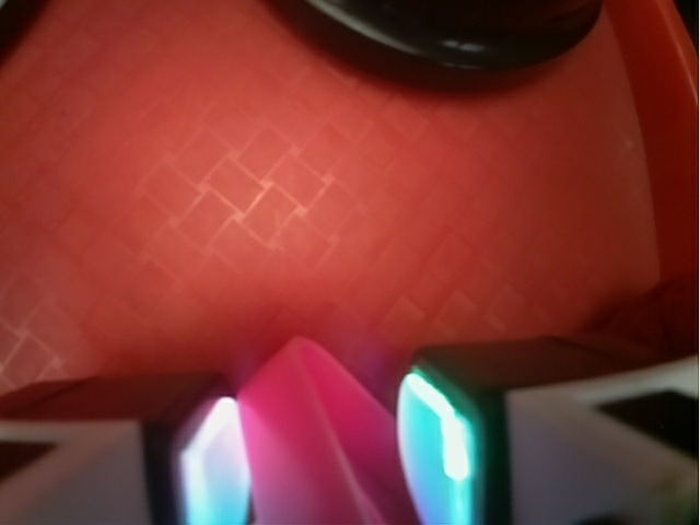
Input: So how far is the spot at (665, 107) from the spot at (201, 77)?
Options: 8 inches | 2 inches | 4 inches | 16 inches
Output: 4 inches
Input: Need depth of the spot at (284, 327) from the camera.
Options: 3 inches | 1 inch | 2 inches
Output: 3 inches
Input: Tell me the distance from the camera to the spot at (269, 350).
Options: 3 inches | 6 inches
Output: 3 inches
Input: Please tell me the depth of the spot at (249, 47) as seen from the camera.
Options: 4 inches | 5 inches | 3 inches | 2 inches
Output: 3 inches
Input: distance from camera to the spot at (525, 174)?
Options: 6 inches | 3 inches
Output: 3 inches
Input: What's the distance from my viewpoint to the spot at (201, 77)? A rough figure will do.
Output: 3 inches.
